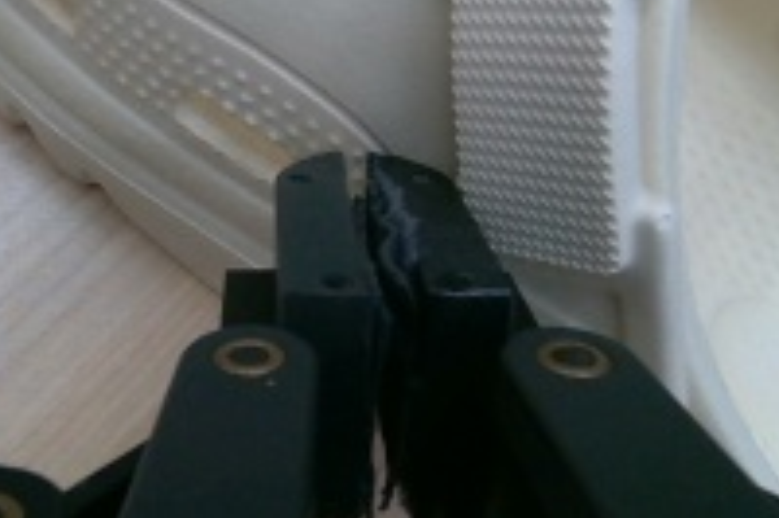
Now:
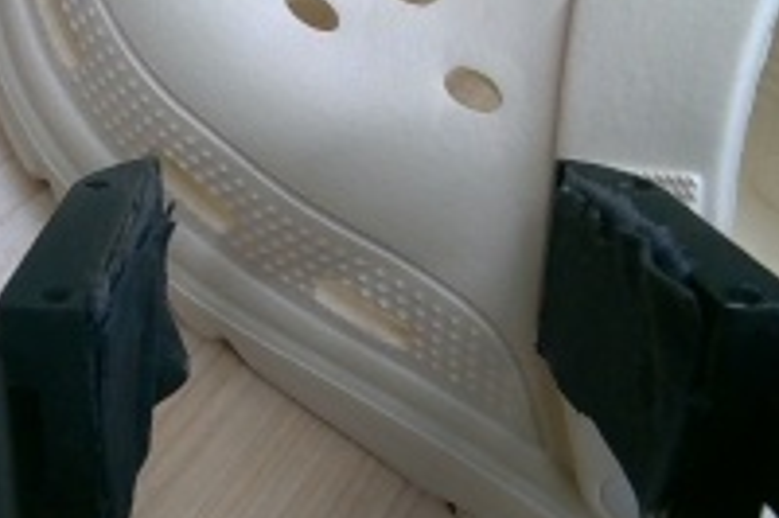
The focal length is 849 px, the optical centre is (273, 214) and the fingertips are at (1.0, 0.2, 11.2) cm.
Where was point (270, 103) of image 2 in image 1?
out of view
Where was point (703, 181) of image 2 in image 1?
out of view
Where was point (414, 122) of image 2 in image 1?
out of view
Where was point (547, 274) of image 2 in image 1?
[444, 66]
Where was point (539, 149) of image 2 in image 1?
out of view
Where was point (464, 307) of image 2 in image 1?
[342, 118]
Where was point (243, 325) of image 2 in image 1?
[110, 162]
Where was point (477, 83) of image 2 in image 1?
out of view
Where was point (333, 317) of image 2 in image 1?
[200, 146]
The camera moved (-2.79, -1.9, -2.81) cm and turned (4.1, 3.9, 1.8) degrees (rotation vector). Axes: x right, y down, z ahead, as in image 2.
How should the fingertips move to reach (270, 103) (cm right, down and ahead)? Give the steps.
In image 1: out of view, so can't triangulate
Depth by eye ≈ 12.8 cm
Right of the camera = (x - centre x) · depth / focal length = (270 - 273) · 12.8 / 849 = 0.0 cm
Down from the camera = (y - centre y) · depth / focal length = (103 - 214) · 12.8 / 849 = -1.7 cm
Offset = (right, down, depth) - fingertips = (0.0, -1.7, 12.8) - (1.0, 0.2, 11.2) = (-1.0, -1.9, 1.6) cm
Would closing now pinch that exact spot? no
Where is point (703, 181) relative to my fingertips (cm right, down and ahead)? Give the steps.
In image 1: out of view, so can't triangulate
Depth by eye ≈ 9.5 cm
Right of the camera = (x - centre x) · depth / focal length = (703 - 273) · 9.5 / 849 = 4.8 cm
Down from the camera = (y - centre y) · depth / focal length = (181 - 214) · 9.5 / 849 = -0.4 cm
Offset = (right, down, depth) - fingertips = (4.8, -0.4, 9.5) - (1.0, 0.2, 11.2) = (3.8, -0.6, -1.7) cm
Would closing now pinch that exact spot? maybe
